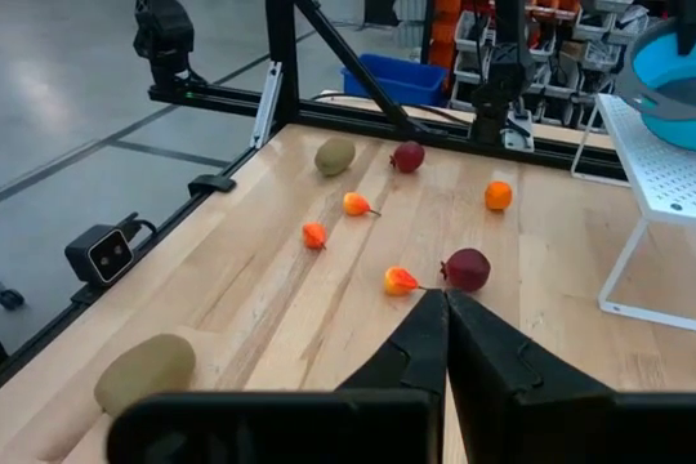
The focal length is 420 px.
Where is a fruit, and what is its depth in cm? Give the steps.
Position in the image: (467, 268)
Opposite edges: (452, 255), (483, 285)
Apparent span = √((483 − 452)² + (285 − 255)²) = 43 px
True span ≈ 4.5 cm
Depth = focal length × true span ÷ apparent span = 420 × 4.5 ÷ 43 = 44.0 cm
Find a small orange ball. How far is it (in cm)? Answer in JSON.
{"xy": [498, 191], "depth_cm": 57.7}
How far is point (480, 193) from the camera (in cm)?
62.2
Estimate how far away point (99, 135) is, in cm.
232.3
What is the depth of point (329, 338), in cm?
39.8
